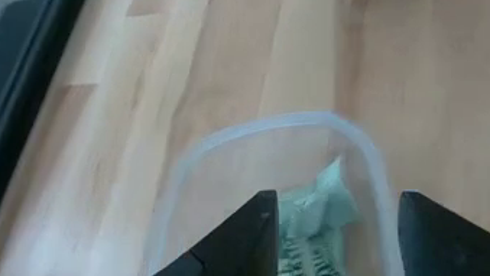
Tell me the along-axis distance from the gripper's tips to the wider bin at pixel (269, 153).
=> 123 millimetres.
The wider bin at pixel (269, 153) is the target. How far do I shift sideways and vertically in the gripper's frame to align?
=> Left by 25 millimetres, down by 37 millimetres.
